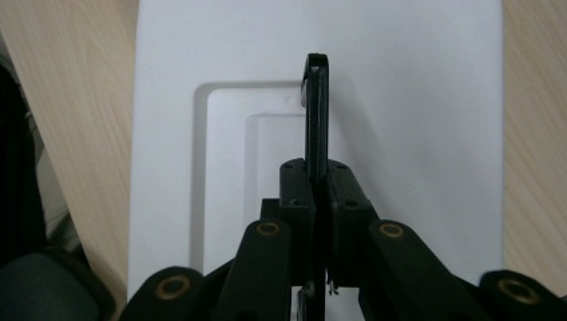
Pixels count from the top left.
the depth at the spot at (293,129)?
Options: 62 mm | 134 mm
134 mm
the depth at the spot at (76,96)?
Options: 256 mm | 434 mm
256 mm
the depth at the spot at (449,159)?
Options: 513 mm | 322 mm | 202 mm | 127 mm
127 mm
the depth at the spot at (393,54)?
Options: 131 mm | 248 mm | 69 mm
131 mm
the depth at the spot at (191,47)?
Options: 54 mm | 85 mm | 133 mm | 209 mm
133 mm
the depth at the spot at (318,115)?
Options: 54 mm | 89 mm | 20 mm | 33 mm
89 mm
